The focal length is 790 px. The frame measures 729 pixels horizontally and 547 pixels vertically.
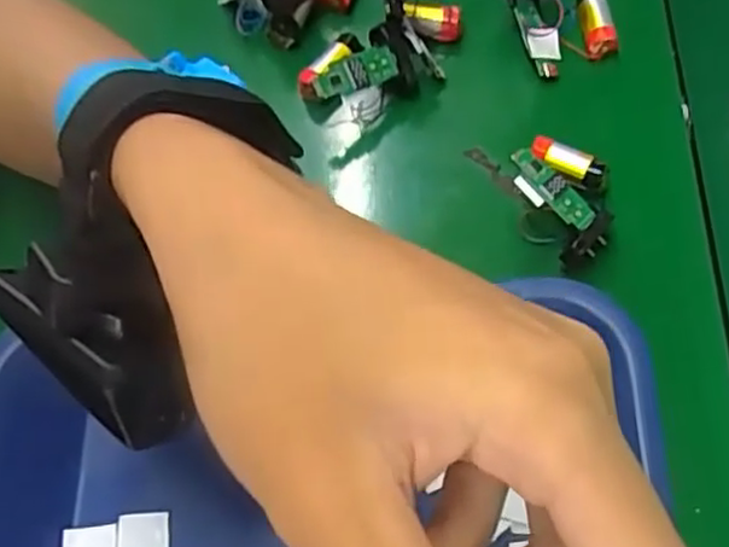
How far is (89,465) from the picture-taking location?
316 millimetres

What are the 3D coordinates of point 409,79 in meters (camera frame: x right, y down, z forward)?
(0.023, -0.091, 0.380)

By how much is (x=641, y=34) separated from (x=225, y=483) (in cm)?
29.2

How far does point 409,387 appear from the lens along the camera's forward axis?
142mm

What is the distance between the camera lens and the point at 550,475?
0.129 meters

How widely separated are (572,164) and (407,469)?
238 millimetres

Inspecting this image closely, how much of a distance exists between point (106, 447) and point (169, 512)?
0.113 ft

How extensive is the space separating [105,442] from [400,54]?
0.712ft

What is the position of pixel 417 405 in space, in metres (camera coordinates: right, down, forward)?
(0.010, 0.024, 0.141)

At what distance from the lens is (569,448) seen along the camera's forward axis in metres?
0.127

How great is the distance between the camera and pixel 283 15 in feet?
1.298

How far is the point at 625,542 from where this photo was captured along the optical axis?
12.6 cm

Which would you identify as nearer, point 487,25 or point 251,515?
point 251,515

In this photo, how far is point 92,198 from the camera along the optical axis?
0.683ft

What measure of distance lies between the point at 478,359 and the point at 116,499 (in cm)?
22.3

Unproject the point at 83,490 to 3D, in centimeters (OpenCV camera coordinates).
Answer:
(-10.5, 8.4, 31.6)

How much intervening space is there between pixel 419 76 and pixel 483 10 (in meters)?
0.125

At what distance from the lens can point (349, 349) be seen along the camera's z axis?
0.497 ft

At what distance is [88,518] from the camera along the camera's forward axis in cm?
31.6
